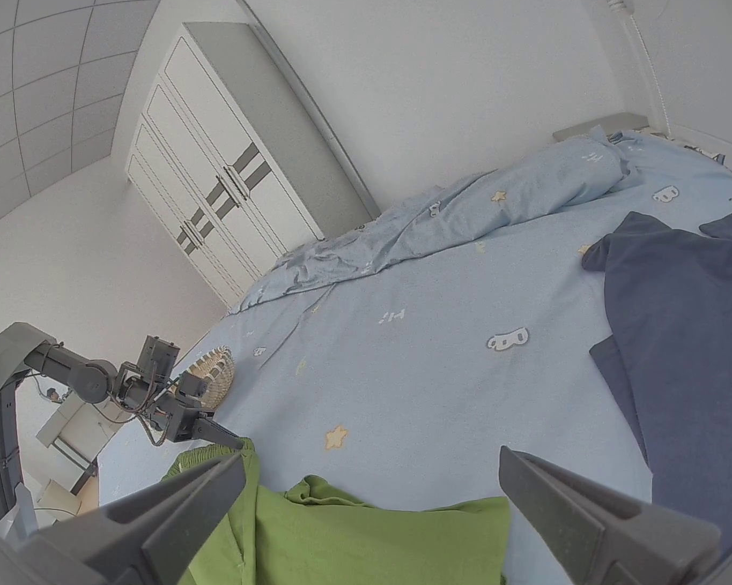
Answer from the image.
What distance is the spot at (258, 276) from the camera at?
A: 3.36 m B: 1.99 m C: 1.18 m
B: 1.99 m
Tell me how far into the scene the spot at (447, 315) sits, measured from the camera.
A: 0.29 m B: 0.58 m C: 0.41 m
C: 0.41 m
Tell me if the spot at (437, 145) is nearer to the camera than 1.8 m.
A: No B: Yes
B: Yes
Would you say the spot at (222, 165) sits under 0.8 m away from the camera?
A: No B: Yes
A: No
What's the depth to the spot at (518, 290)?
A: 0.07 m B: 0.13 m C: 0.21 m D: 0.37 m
D: 0.37 m
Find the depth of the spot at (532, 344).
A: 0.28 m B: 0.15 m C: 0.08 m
A: 0.28 m
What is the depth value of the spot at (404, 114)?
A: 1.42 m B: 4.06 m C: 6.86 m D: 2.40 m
A: 1.42 m
